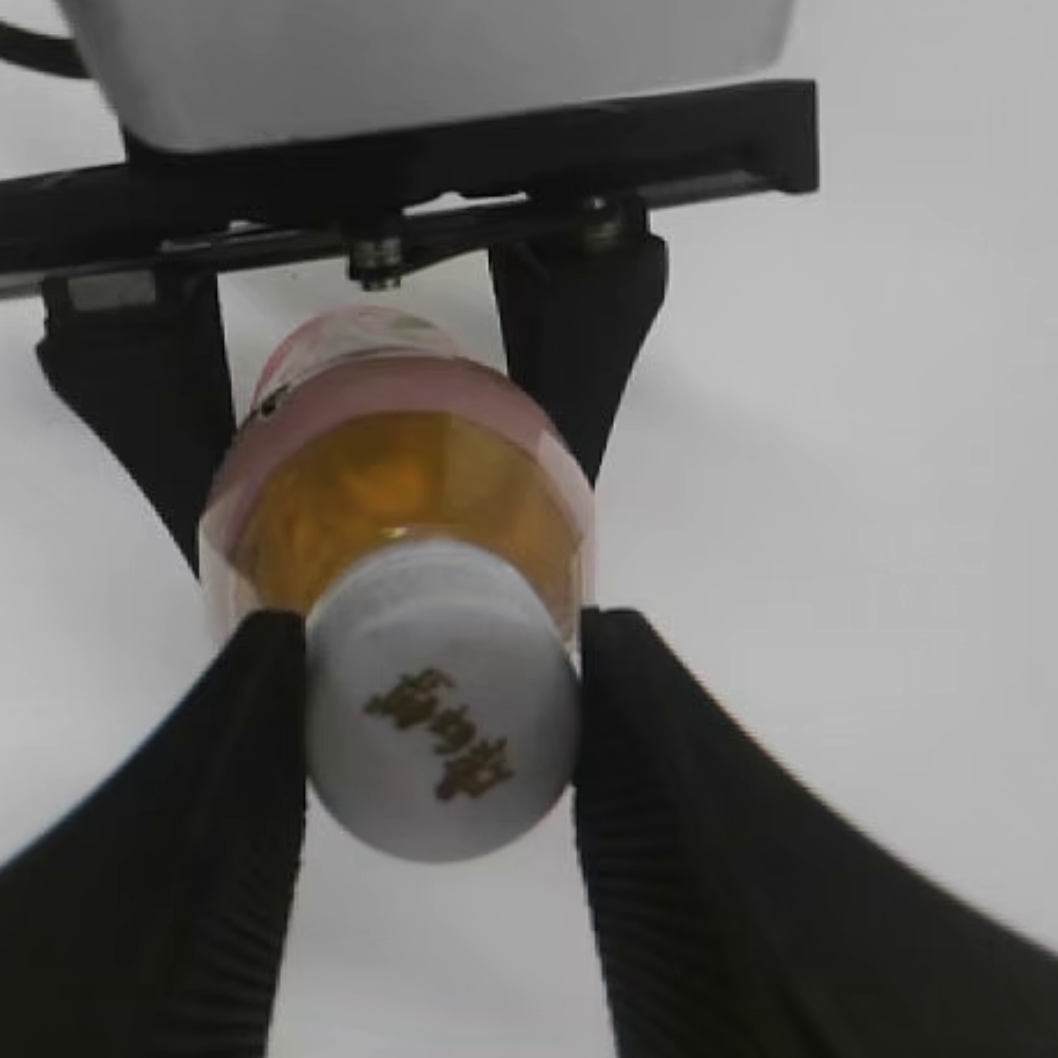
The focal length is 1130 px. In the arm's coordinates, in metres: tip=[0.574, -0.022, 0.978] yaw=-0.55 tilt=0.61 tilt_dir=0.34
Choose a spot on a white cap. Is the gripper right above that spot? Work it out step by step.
White cap: at (441, 728)
Going straight down, the gripper lands at: (445, 698)
Offset right in the image ~ -0.001 m
Offset up in the image ~ -0.003 m
Image right, in the arm's axes = (cos(yaw), sin(yaw)) = (cos(-0.55), sin(-0.55)) = (0.853, -0.523)
Image up, in the arm's axes = (-sin(yaw), cos(yaw)) = (0.523, 0.853)
Move = offset right * image right + offset up * image up = -0.001 * (0.853, -0.523) + (-0.003) * (0.523, 0.853) = (-0.002, -0.002) m
Target = tip + move = (0.574, -0.022) + (-0.002, -0.002) = (0.572, -0.024) m
Distance to move = sqrt((-0.002)**2 + (-0.002)**2) = 0.003 m
Lined up (within 0.02 m)? 0.003 < 0.02, so yes
